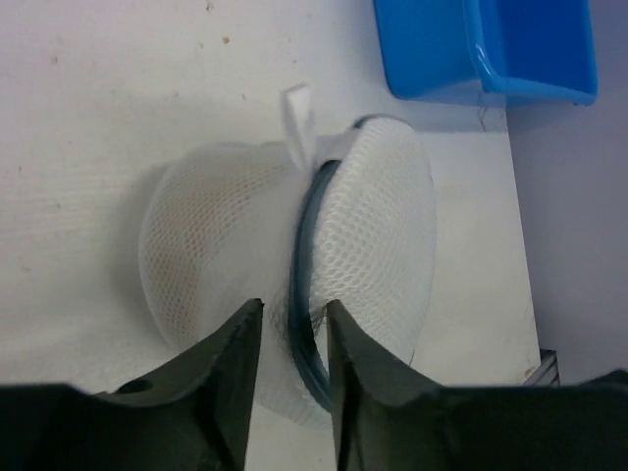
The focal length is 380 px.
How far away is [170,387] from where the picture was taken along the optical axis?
0.068 m

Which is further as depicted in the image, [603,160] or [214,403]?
[603,160]

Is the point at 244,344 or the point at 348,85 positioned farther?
the point at 348,85

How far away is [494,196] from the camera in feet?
1.997

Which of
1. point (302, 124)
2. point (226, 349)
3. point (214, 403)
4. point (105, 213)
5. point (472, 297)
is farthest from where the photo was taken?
point (472, 297)

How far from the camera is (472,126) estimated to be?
22.77 inches

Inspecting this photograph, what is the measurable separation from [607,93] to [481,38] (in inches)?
15.70

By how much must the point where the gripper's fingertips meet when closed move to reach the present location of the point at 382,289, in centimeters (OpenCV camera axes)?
(3.8, 0.1, 3.8)

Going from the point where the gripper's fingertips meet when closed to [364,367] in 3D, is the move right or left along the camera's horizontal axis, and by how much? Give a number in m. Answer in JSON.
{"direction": "right", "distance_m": 0.018}

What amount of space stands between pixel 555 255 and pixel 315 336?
67.6 centimetres

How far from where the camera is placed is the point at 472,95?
0.469 meters

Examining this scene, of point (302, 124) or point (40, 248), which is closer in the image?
point (302, 124)

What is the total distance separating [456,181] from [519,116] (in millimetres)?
261

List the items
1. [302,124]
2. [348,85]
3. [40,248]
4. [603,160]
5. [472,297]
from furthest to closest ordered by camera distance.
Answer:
1. [603,160]
2. [472,297]
3. [348,85]
4. [40,248]
5. [302,124]

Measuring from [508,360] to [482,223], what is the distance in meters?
0.227

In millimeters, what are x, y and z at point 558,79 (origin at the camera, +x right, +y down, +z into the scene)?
(381, -253, 604)

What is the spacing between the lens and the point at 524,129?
26.73 inches

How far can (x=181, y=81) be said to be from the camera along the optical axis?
0.933 ft

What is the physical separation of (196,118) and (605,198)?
0.646 metres

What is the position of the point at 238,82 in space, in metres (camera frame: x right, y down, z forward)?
(-0.068, -0.130, 0.317)

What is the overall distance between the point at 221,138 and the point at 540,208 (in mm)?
609

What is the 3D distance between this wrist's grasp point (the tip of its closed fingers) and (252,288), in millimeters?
30

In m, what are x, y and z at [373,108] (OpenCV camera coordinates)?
(0.059, -0.146, 0.427)

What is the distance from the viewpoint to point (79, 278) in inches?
9.21

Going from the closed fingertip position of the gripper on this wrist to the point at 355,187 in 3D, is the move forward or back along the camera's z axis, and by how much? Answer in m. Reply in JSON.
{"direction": "forward", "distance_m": 0.021}

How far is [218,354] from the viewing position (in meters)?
0.089

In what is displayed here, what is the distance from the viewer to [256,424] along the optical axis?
307 millimetres
